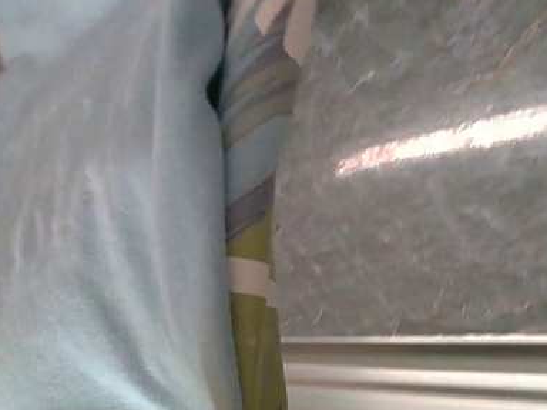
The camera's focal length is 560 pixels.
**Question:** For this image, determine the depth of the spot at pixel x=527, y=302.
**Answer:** The depth is 22.4 cm.

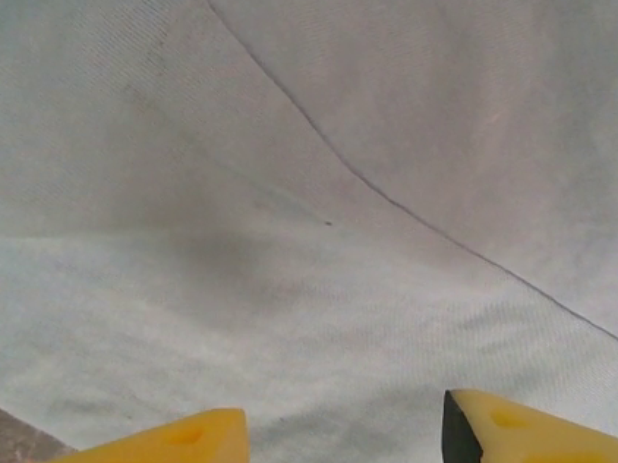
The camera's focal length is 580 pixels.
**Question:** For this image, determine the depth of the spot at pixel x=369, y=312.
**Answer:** The depth is 13.0 cm.

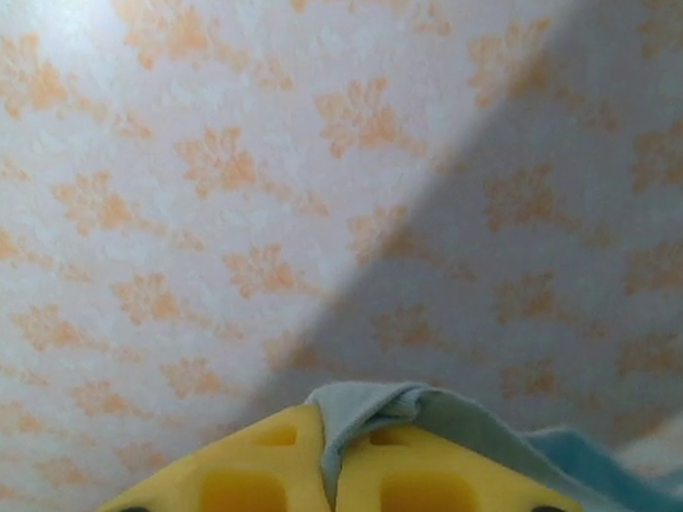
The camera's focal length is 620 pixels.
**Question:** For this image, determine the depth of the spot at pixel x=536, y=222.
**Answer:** The depth is 41.5 cm.

